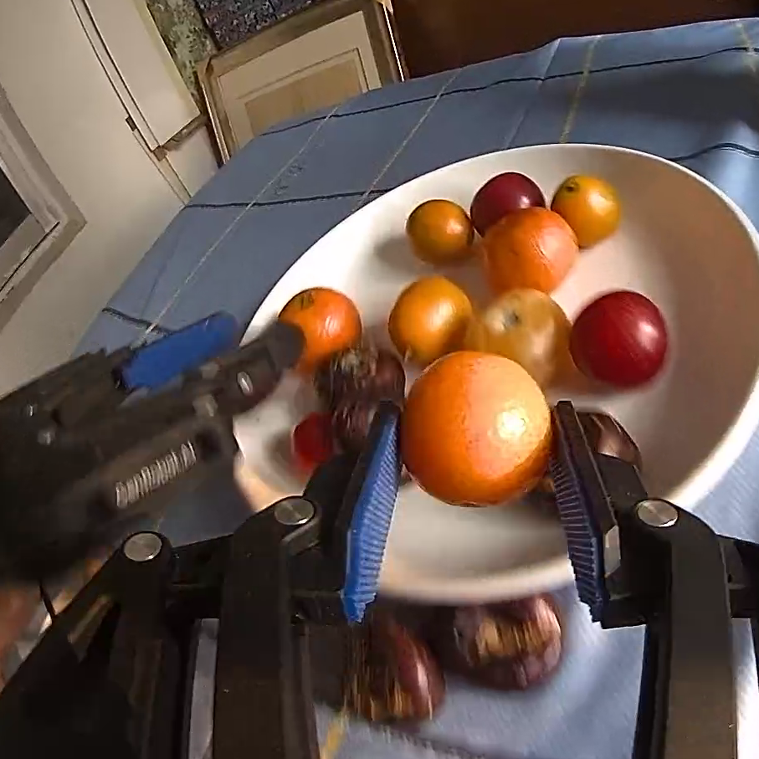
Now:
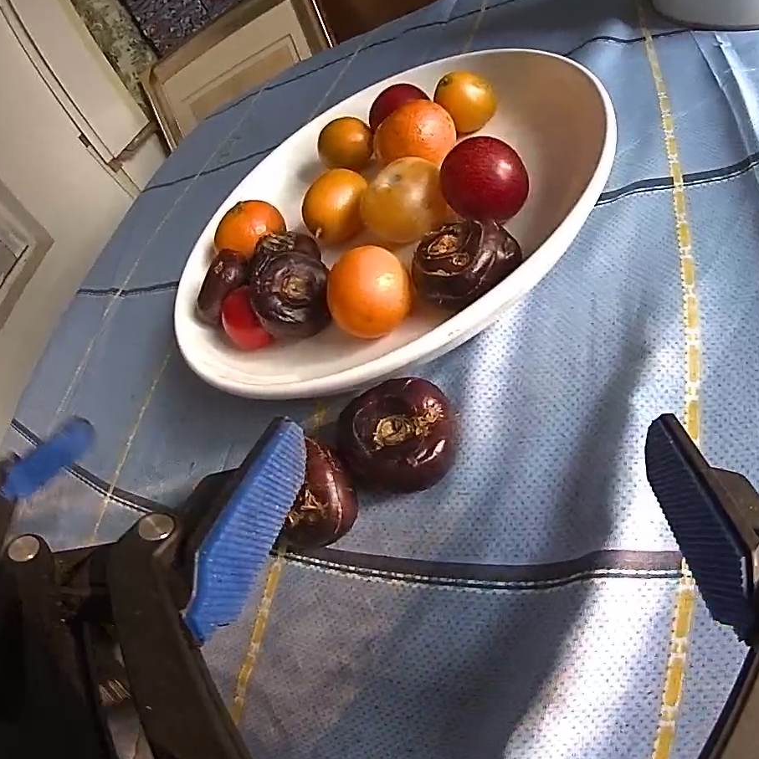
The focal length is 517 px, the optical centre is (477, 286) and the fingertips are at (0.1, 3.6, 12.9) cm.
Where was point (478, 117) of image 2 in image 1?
[600, 232]
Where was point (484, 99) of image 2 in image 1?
[609, 211]
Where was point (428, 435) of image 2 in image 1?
[537, 648]
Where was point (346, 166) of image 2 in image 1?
[443, 268]
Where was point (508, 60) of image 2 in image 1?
[634, 165]
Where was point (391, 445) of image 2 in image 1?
[497, 657]
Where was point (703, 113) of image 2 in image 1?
out of view
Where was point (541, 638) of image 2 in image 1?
out of view
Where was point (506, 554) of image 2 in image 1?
out of view
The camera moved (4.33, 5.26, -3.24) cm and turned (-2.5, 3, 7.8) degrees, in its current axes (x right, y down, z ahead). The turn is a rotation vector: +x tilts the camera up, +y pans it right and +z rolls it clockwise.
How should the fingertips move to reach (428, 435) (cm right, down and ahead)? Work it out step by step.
In image 1: (537, 648)
Lens distortion: too large to triangulate
Estimated depth ≈ 16.7 cm
Right of the camera ≈ -1.7 cm
Down from the camera ≈ 5.0 cm
Offset = (right, down, depth) − fingertips = (-1.7, 5.0, 16.7) − (0.1, 3.6, 12.9) = (-1.8, 1.4, 3.8) cm
Between the fingers? no
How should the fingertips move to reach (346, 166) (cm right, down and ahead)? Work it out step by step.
In image 1: (443, 268)
Lens distortion: small
With the camera's turn undone = (443, 268) rotated by (2.5, -3, -7.8) degrees = (412, 252)
Disparity in y = 252 − 166 = 86 px
Pixels from centre = 252 − 286 = -34 px
Depth = (focal length × move down − pixels from centre × move ahead) ÷ disparity = (517 × 5.26 − (-34) × (-3.24)) ÷ 86 = (2719.42 − 110.16) ÷ 86 = 2609.26 ÷ 86 = 30.3 cm
Right of the camera ≈ -8.0 cm
Down from the camera ≈ -7.3 cm
Offset = (right, down, depth) − fingertips = (-8.0, -7.3, 30.3) − (0.1, 3.6, 12.9) = (-8.1, -10.9, 17.4) cm
Between the fingers? no
